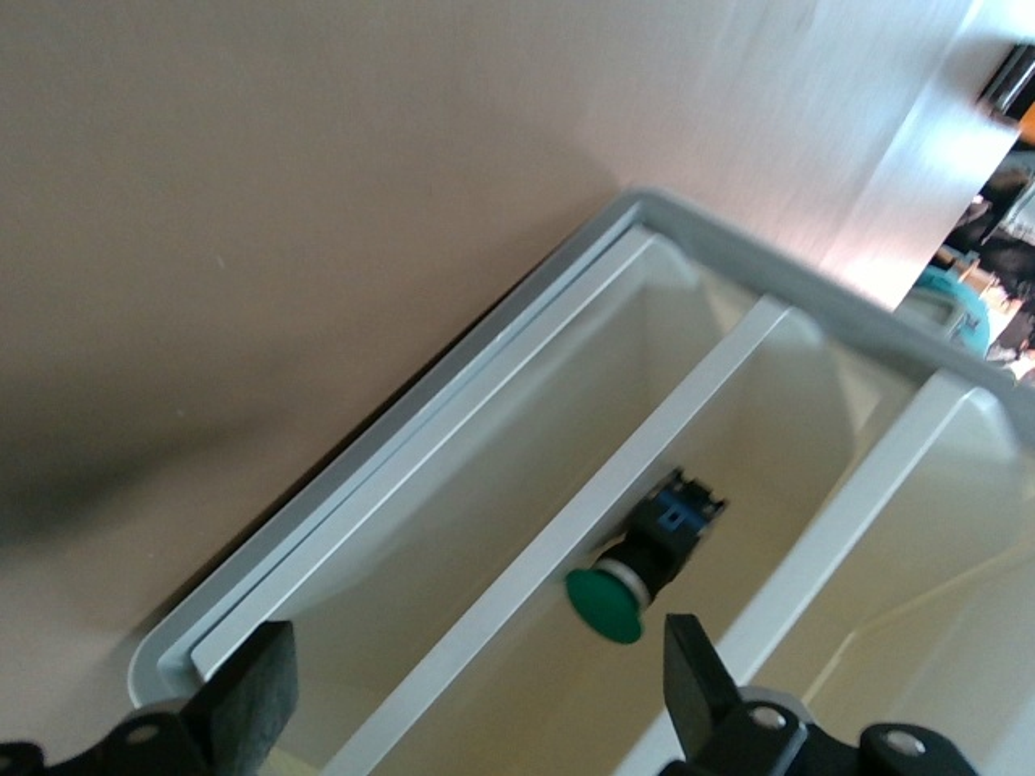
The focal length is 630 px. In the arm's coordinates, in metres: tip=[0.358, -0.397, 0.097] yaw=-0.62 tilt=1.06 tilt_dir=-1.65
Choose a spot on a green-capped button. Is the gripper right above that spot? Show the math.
Green-capped button: at (628, 579)
Where the gripper would land: (275, 397)
Gap right in the picture ≈ 0.068 m
Gap up in the picture ≈ -0.079 m
Picture right, in the arm's axes = (cos(yaw), sin(yaw)) = (cos(-0.62), sin(-0.62)) = (0.814, -0.581)
Picture up, in the arm's axes = (-sin(yaw), cos(yaw)) = (0.581, 0.814)
Move = gap right * picture right + gap up * picture up = 0.068 * (0.814, -0.581) + (-0.079) * (0.581, 0.814) = (0.009, -0.104) m
Target = tip + move = (0.358, -0.397) + (0.009, -0.104) = (0.367, -0.501) m
Distance to move = sqrt(0.009^2 + (-0.104)^2) = 0.104 m
Lined up (within 0.02 m)? 0.104 >= 0.02, so no
